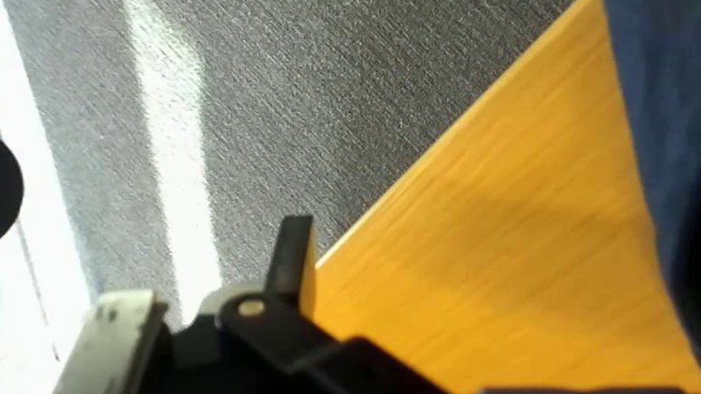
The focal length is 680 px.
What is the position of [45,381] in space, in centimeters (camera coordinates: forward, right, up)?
(218.1, -93.7, -56.6)

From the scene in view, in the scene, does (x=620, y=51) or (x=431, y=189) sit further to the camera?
(x=431, y=189)

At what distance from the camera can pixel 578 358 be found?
8.42 inches

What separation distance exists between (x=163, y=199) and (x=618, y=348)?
1.411 metres

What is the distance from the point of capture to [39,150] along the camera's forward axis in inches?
67.36

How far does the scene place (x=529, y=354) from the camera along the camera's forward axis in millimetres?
224

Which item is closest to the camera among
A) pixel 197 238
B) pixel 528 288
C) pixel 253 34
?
pixel 528 288

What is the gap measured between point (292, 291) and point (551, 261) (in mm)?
105

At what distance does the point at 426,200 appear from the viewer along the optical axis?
219mm

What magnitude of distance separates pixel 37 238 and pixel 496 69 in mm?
1408

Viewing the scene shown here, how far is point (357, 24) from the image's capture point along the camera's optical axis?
42.16 inches

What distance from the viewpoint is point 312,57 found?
1.146 m

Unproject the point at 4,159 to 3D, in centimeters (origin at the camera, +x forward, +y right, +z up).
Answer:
(18.0, -8.9, 1.0)

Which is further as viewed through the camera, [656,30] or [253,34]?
[253,34]

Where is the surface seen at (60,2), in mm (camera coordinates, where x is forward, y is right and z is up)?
(1437, -602, 406)

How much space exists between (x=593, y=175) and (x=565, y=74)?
0.097 feet

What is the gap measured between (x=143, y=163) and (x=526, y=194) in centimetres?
140.7

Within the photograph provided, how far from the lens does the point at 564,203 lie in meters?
0.193

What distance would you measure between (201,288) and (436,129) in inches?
30.41

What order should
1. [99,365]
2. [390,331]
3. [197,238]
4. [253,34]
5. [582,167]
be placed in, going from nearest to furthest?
[99,365]
[582,167]
[390,331]
[253,34]
[197,238]

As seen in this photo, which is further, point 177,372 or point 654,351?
point 654,351

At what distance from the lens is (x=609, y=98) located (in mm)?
173

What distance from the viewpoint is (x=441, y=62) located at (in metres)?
1.031
